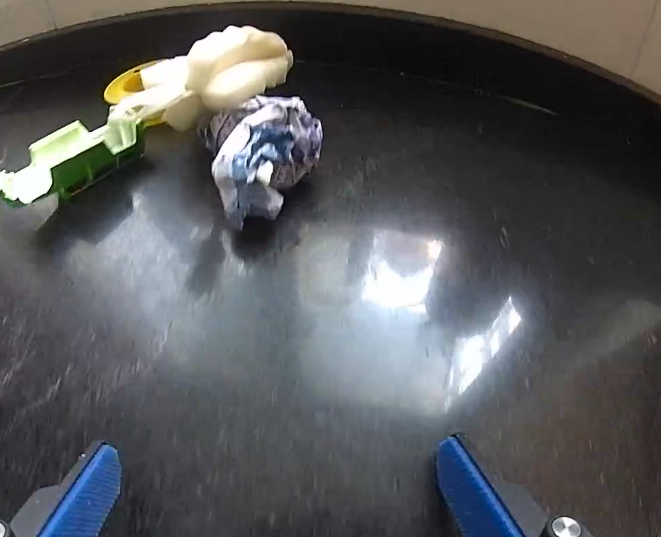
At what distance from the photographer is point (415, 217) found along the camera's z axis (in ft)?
0.572

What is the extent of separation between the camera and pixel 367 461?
11.4 centimetres

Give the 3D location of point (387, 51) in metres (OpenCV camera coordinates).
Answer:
(0.039, -0.140, 0.247)

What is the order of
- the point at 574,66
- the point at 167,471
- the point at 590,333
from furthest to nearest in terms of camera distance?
the point at 574,66 > the point at 590,333 > the point at 167,471

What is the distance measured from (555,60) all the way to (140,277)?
0.265 metres

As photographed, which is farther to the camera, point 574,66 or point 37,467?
point 574,66

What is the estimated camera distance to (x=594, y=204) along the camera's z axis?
191mm

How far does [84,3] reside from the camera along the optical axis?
25.1 cm

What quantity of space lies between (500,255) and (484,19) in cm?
16.8

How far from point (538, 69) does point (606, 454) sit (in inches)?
8.77

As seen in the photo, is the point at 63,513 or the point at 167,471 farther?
the point at 167,471

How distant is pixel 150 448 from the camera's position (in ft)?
0.371

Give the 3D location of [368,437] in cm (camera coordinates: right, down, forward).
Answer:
(1.2, 5.0, 11.9)

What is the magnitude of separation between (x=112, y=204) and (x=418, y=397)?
156 millimetres

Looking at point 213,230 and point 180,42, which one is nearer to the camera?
point 213,230

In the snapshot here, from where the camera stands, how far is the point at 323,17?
23.8 centimetres

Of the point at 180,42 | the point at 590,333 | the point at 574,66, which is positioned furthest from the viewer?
the point at 180,42

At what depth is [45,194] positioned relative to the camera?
16.0cm

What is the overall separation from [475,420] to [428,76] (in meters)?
0.217

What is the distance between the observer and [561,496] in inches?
4.20

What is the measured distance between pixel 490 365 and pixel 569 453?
0.138 ft

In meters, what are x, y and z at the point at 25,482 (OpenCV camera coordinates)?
(-0.101, 0.069, 0.101)

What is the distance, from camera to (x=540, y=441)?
0.118 m
